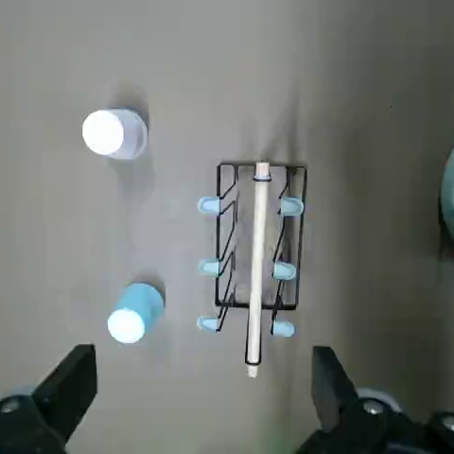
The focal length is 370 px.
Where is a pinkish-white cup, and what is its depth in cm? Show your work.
Location: (115, 133)
Opposite edges: (115, 108), (115, 159)
Apparent span = 159 − 108 = 51 px
Real span ≈ 6.9 cm
Distance from the camera = focal length × real span / apparent span = 370 × 6.9 / 51 = 50.1 cm
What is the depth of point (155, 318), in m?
0.575
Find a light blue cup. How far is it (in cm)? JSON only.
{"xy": [137, 312], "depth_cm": 52.9}
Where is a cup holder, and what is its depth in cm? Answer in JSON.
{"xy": [257, 246], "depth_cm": 39.9}
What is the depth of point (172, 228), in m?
0.588
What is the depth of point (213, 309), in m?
0.612
